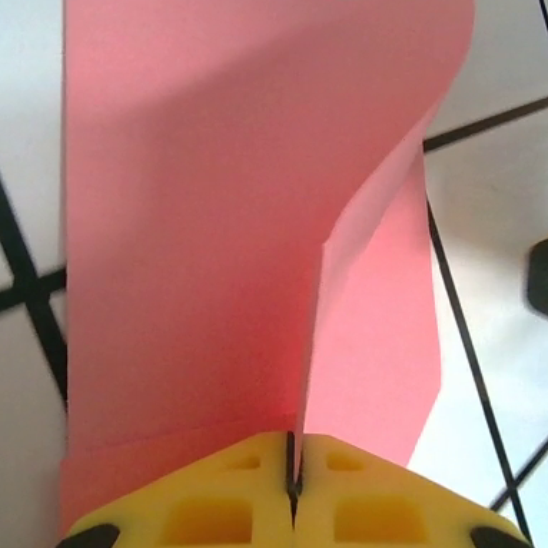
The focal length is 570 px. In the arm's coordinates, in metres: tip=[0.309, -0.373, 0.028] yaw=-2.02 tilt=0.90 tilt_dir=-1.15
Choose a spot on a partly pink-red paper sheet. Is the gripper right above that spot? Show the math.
Partly pink-red paper sheet: pixel (249, 113)
Going straight down, the gripper lands at: (234, 449)
Error right in the picture: about 0.001 m
Error up in the picture: about 0.068 m
Picture right, in the arm's axes = (cos(yaw), sin(yaw)) = (cos(-2.02), sin(-2.02)) = (-0.434, -0.901)
Picture up, in the arm's axes = (-sin(yaw), cos(yaw)) = (0.901, -0.434)
Move = error right * picture right + error up * picture up = 0.001 * (-0.434, -0.901) + 0.068 * (0.901, -0.434) = (0.061, -0.030) m
Target = tip + move = (0.309, -0.373) + (0.061, -0.030) = (0.370, -0.403) m
Length of the move = sqrt(0.061^2 + (-0.030)^2) = 0.068 m
Lined up (within 0.02 m)? 0.068 >= 0.02, so no
